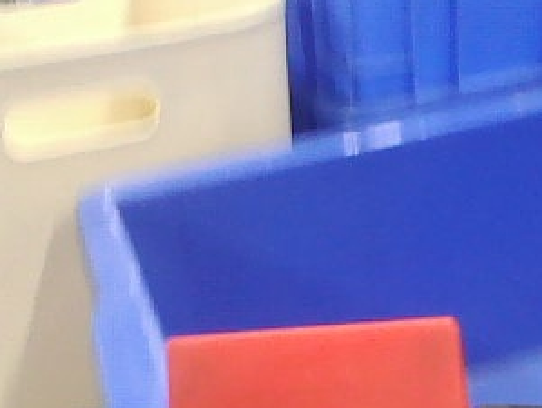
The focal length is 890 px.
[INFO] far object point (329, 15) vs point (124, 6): Point (124, 6)
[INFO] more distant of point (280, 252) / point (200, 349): Point (280, 252)
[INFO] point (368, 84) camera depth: 517 mm
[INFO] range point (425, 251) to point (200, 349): 408 mm
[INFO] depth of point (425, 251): 499 mm
